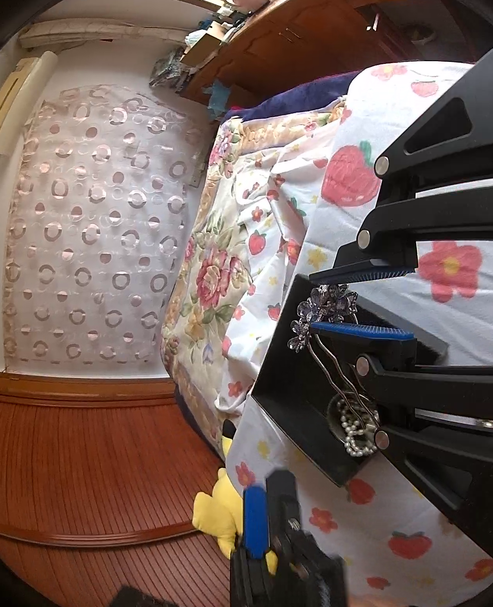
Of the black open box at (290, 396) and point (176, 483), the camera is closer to the black open box at (290, 396).
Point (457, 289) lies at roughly 129 mm from the camera.
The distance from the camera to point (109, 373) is 1888 mm.
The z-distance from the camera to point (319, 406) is 224 mm.
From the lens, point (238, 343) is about 654 mm away.
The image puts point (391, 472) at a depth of 150 mm.
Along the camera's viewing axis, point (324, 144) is 482 mm out.
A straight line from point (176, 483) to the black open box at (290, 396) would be 823 mm long.
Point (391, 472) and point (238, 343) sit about 529 mm from each other.
